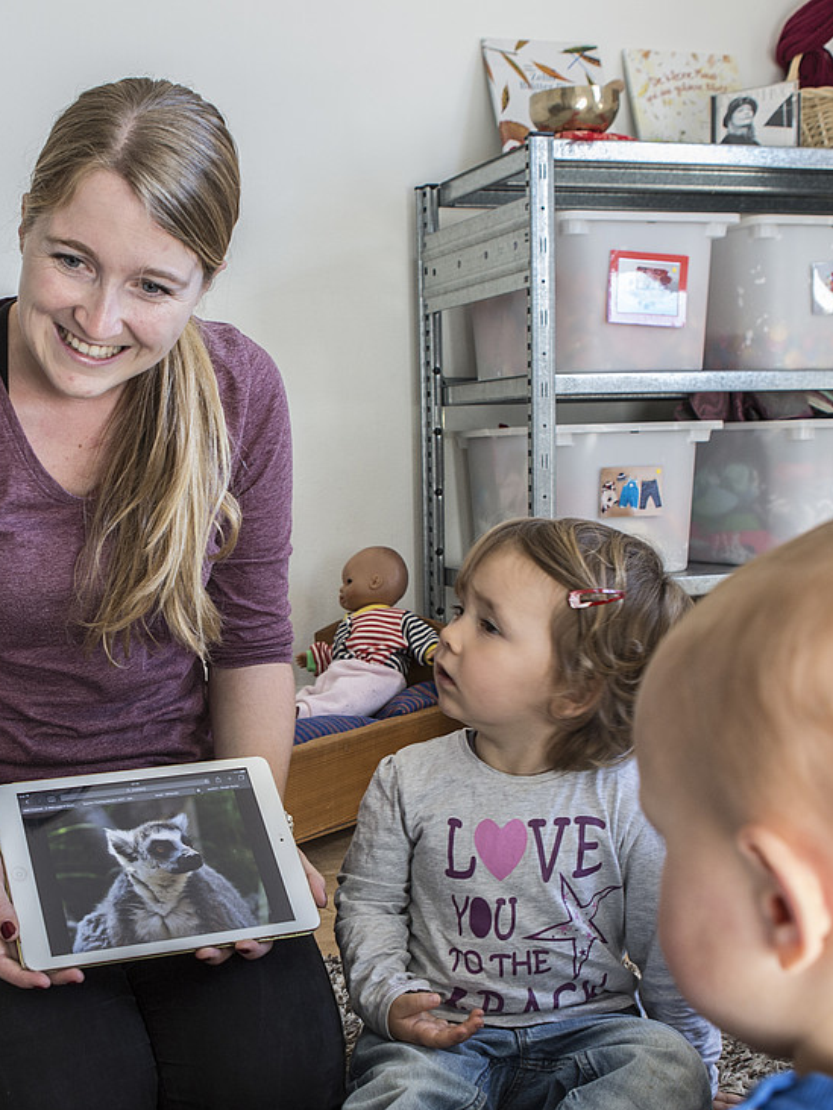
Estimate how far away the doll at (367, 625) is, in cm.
229.1
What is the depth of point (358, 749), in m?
2.070
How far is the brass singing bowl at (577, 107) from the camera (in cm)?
210.9
